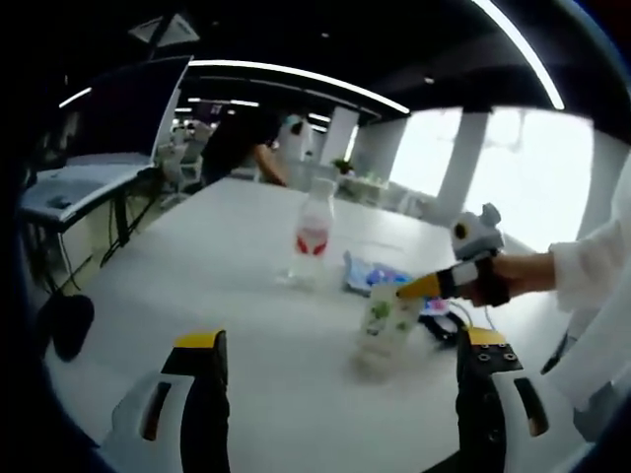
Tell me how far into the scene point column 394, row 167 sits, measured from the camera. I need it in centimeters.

433 centimeters.

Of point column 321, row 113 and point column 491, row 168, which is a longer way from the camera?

Point column 321, row 113.

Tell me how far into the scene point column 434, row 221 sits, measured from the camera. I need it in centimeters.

308 centimeters.

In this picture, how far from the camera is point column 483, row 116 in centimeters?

214 centimeters.

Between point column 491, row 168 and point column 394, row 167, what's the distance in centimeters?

244 centimeters.

